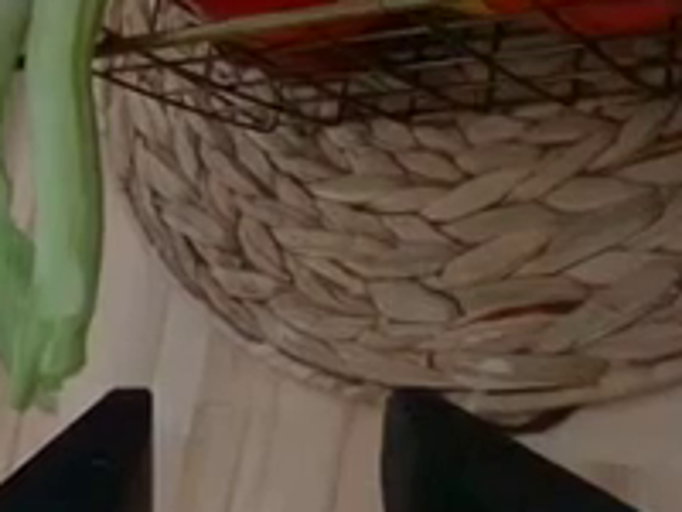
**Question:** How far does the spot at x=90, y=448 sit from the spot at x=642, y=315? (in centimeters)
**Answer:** 27.3 cm

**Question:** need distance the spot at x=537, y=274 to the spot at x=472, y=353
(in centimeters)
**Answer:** 3.2 cm

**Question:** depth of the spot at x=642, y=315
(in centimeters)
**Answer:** 33.9 cm

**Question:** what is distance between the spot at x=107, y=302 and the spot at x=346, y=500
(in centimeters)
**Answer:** 14.2 cm

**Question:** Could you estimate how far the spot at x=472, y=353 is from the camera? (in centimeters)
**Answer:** 36.0 cm

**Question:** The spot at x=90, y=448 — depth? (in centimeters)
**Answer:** 8.8 cm

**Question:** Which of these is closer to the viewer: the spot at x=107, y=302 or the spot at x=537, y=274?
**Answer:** The spot at x=537, y=274

